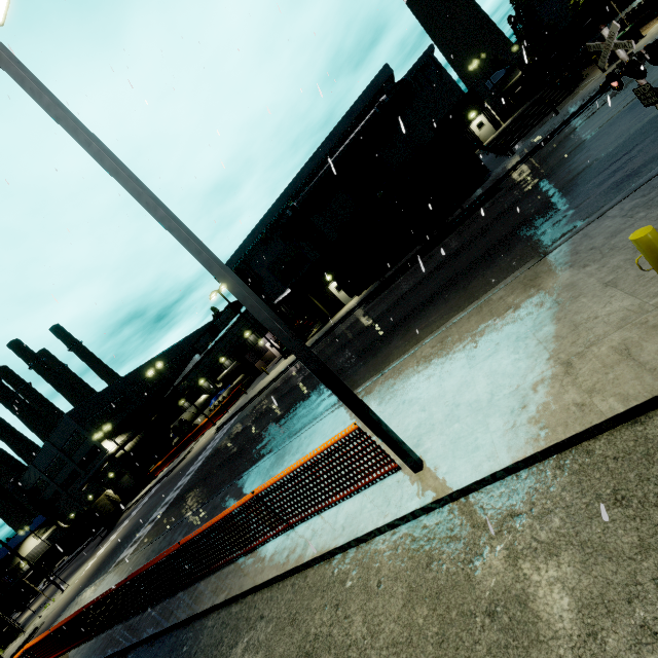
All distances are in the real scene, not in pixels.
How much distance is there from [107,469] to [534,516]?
195 ft

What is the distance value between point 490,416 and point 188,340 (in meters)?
72.2

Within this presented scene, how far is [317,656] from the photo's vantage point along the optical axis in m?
4.16

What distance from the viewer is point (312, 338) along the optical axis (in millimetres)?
30969

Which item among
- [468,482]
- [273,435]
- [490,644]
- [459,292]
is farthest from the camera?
[273,435]

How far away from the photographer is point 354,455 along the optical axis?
18.7 feet

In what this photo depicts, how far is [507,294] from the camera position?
750 cm

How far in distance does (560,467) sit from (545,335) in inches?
95.1

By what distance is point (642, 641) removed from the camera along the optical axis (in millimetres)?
2281

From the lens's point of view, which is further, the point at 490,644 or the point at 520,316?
the point at 520,316

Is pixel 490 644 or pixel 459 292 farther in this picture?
pixel 459 292

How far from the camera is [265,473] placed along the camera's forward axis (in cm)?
1080

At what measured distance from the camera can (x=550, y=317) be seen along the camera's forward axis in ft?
18.5

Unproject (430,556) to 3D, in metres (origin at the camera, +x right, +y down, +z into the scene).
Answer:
(1.24, 2.79, 4.03)

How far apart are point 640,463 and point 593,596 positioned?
1.29m

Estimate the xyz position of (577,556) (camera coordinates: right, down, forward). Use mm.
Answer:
(2205, 2022, 2922)

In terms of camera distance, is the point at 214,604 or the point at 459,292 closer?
the point at 214,604

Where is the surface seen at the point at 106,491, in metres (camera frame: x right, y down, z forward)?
(-31.06, 22.74, 45.91)

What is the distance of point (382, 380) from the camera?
30.2 ft

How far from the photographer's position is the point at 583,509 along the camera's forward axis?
3.17 meters

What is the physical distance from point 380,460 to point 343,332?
1642 centimetres

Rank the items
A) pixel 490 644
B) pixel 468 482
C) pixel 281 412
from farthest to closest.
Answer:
pixel 281 412 > pixel 468 482 > pixel 490 644

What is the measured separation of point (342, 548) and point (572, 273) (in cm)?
632
